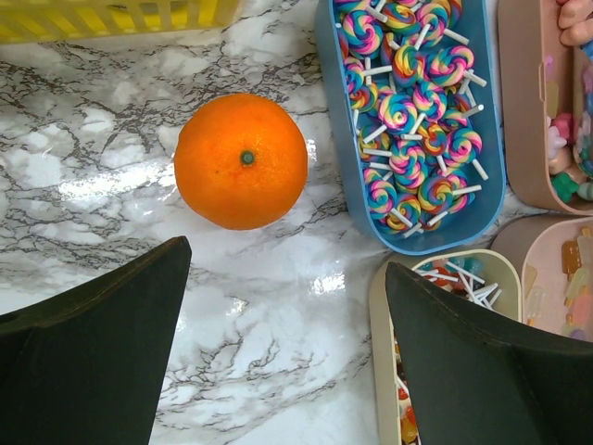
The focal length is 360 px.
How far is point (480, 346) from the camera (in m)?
0.072
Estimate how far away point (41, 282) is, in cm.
22.9
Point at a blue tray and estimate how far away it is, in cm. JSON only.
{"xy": [460, 227], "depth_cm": 25.7}
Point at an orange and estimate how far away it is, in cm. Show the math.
Pixel: (242, 150)
Opposite edges: (240, 94), (240, 229)
Size in pixels = 229 - 94 = 135 px
Physical size ≈ 7.2 cm
Depth = focal length × physical size / size in pixels = 360 × 7.2 / 135 = 19.2 cm
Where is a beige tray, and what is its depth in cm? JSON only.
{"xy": [497, 266], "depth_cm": 25.8}
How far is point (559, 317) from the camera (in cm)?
31.3
